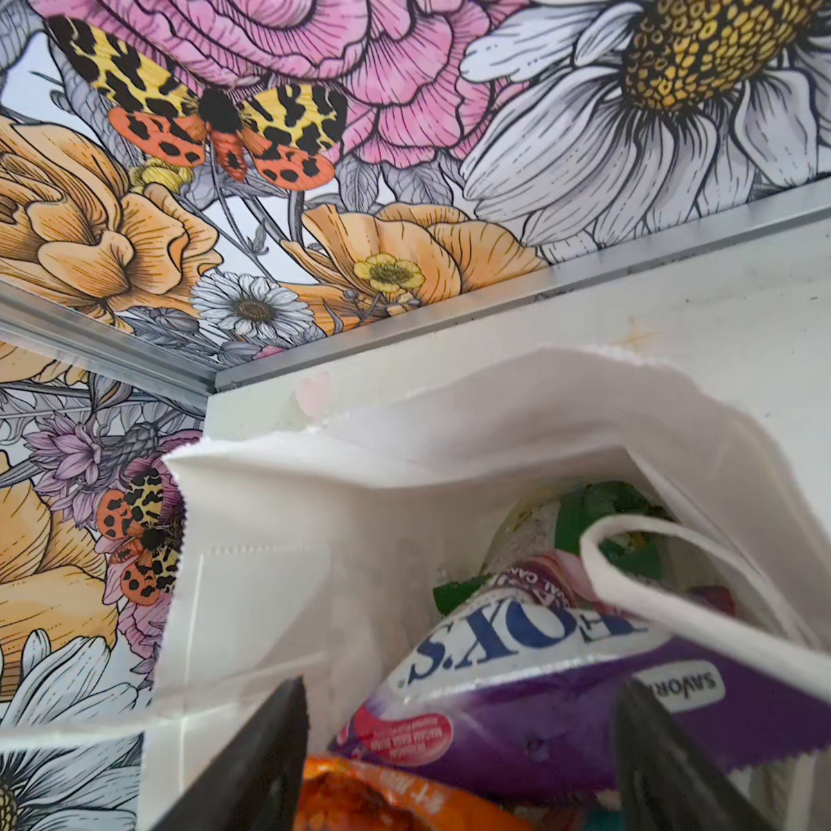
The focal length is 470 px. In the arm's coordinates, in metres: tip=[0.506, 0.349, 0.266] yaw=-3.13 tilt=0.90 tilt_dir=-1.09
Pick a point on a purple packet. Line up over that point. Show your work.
Purple packet: at (487, 714)
Going straight down, the gripper lands at: (642, 631)
Error right in the image ≈ -0.007 m
Error up in the image ≈ -0.007 m
Image right, in the arm's axes = (cos(yaw), sin(yaw)) = (cos(-3.13), sin(-3.13)) = (-1.000, -0.012)
Image up, in the arm's axes = (-sin(yaw), cos(yaw)) = (0.012, -1.000)
Move = error right × image right + error up × image up = -0.007 × (-1.000, -0.012) + (-0.007) × (0.012, -1.000) = (0.007, 0.007) m
New position = tip + move = (0.506, 0.349) + (0.007, 0.007) = (0.513, 0.356) m
Length of the move = √(0.007² + 0.007²) = 0.010 m
Lined up before the move (within 0.02 m)? 0.010 < 0.02, so yes
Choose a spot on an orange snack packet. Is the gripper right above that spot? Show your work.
Orange snack packet: at (354, 794)
Going straight down, the gripper lands at: (642, 631)
Error right in the image ≈ -0.038 m
Error up in the image ≈ -0.025 m
Image right, in the arm's axes = (cos(yaw), sin(yaw)) = (cos(-3.13), sin(-3.13)) = (-1.000, -0.012)
Image up, in the arm's axes = (-sin(yaw), cos(yaw)) = (0.012, -1.000)
Move = error right × image right + error up × image up = -0.038 × (-1.000, -0.012) + (-0.025) × (0.012, -1.000) = (0.038, 0.025) m
New position = tip + move = (0.506, 0.349) + (0.038, 0.025) = (0.544, 0.374) m
Length of the move = √(0.038² + 0.025²) = 0.045 m
Lined up (within 0.02 m)? 0.045 ≥ 0.02, so no
